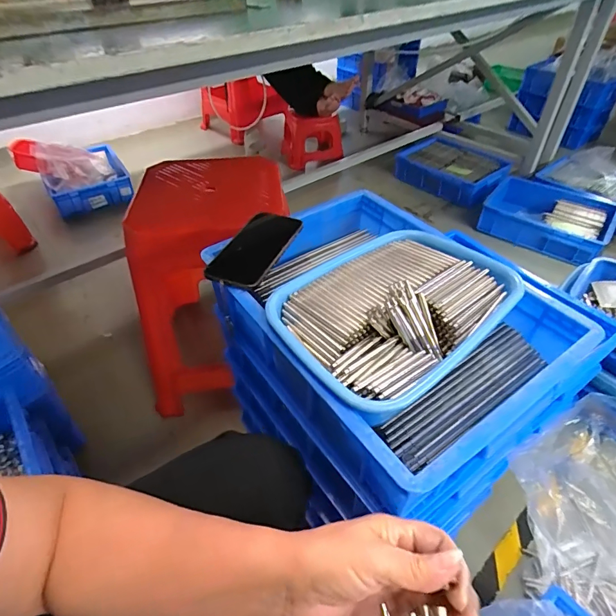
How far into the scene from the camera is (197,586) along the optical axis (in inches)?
10.78

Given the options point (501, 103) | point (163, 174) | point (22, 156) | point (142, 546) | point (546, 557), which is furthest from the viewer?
point (501, 103)

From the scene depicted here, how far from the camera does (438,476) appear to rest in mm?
328

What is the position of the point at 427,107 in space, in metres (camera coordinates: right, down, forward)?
(0.620, -1.040, 2.067)

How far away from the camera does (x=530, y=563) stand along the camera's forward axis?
0.720 metres

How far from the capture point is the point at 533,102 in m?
2.119

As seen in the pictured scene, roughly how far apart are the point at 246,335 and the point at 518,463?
612 millimetres

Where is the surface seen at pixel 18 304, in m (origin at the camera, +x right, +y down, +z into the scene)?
(-0.822, -0.010, 1.128)

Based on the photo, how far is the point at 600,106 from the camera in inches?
75.22

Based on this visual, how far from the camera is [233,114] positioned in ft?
6.584

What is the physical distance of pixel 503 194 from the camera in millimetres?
1564

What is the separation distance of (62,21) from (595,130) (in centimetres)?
240.0

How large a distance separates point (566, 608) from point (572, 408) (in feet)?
1.209

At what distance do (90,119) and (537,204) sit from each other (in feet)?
6.328

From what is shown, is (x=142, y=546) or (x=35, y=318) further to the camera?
(x=35, y=318)

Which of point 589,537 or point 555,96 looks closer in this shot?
point 589,537

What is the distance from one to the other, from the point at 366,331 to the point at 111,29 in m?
0.527

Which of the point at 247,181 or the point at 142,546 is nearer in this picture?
the point at 142,546

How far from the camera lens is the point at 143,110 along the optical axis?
6.500ft

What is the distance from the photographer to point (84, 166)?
1524 millimetres

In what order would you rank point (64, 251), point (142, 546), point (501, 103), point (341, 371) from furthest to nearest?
point (501, 103) > point (64, 251) > point (341, 371) > point (142, 546)

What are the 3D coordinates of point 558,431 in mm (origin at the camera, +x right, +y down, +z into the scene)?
(509, 252, 809)

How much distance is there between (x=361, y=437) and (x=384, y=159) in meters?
1.745
